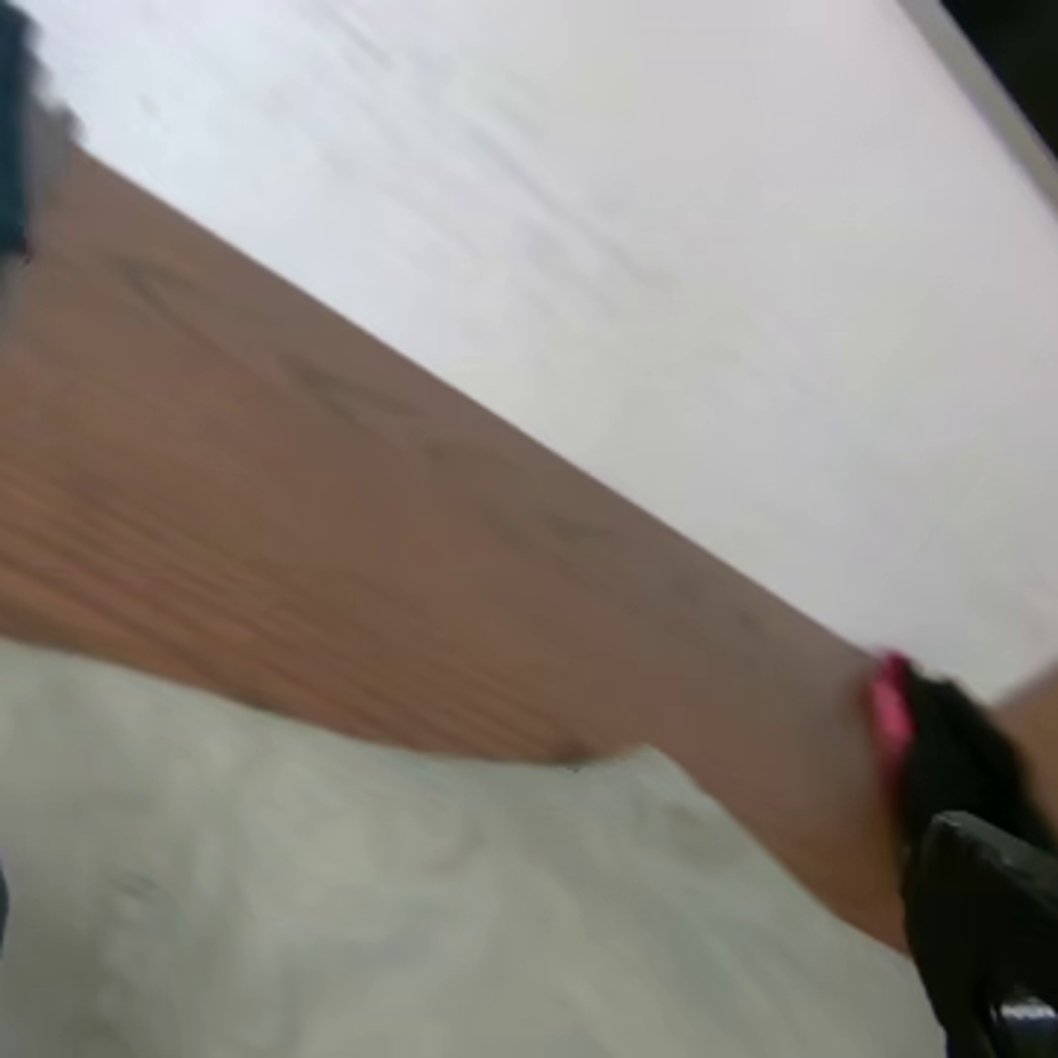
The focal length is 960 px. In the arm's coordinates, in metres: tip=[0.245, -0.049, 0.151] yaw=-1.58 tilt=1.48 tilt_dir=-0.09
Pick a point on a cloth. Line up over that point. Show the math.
Cloth: pixel (304, 891)
Going straight down, the gripper lands: below the image
Offset right in the image ≈ 0.079 m
Offset up in the image ≈ 0.126 m
Image right, in the arm's axes = (cos(yaw), sin(yaw)) = (cos(-1.58), sin(-1.58)) = (-0.009, -1.000)
Image up, in the arm's axes = (-sin(yaw), cos(yaw)) = (1.000, -0.009)
Move = offset right · image right + offset up · image up = 0.079 · (-0.009, -1.000) + 0.126 · (1.000, -0.009) = (0.125, -0.080) m
New position = tip + move = (0.245, -0.049) + (0.125, -0.080) = (0.370, -0.129) m
Distance to move = √(0.125² + (-0.080)²) = 0.148 m
Lined up already (within 0.02 m)? 0.148 ≥ 0.02, so no
